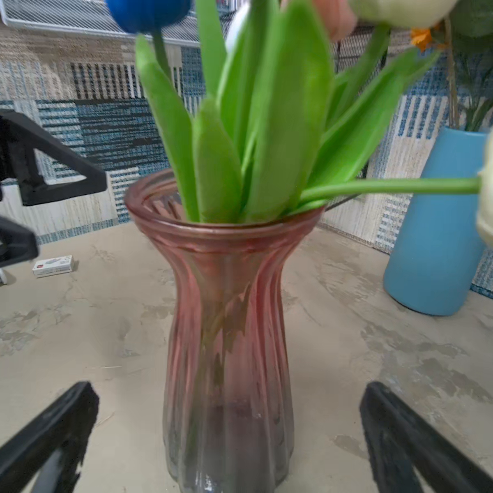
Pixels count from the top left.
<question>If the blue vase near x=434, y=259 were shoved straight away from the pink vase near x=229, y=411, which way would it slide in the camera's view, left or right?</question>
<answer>right</answer>
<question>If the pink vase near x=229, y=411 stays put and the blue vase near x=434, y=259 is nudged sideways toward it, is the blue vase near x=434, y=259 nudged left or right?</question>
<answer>left</answer>
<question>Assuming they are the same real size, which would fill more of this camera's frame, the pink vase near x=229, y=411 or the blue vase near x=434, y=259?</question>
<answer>the pink vase</answer>
